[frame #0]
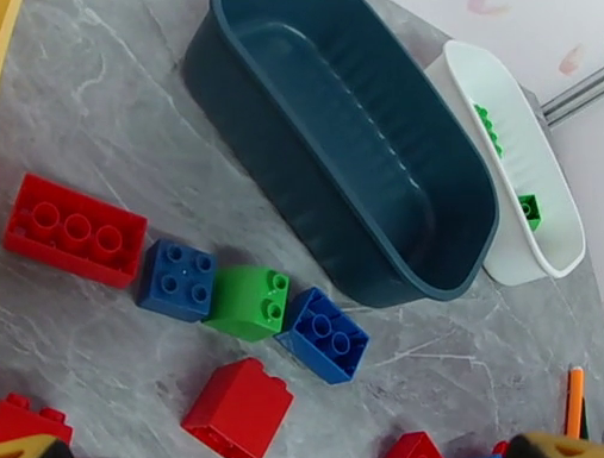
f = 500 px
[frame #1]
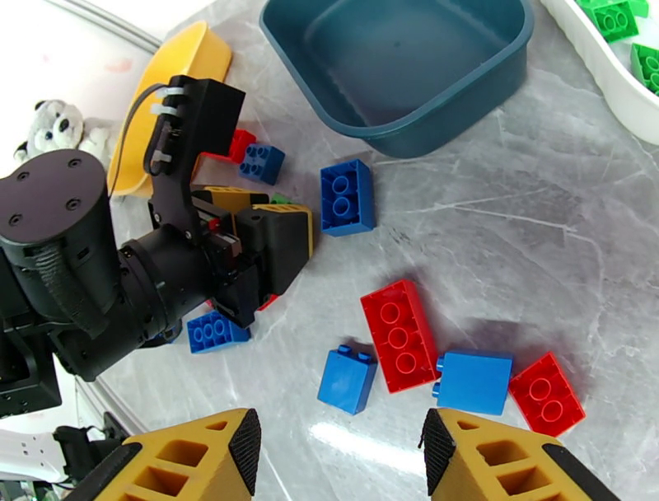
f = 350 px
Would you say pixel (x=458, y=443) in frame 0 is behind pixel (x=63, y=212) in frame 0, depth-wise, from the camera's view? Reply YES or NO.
YES
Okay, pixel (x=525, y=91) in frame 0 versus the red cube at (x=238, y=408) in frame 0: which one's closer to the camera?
the red cube at (x=238, y=408) in frame 0
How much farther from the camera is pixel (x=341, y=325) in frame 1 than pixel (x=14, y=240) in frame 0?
5.7 cm
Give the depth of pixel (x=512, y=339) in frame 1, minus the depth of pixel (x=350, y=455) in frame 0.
-9.2 cm
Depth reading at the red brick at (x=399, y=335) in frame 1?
20.8 cm
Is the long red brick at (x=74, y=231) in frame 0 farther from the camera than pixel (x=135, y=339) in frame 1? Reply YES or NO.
YES
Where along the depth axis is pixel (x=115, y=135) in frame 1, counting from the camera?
43.4 cm
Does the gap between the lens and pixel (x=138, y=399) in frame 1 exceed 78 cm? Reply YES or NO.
NO
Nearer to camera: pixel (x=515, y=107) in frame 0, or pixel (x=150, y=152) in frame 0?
pixel (x=150, y=152) in frame 0
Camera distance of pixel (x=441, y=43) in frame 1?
23.6 cm
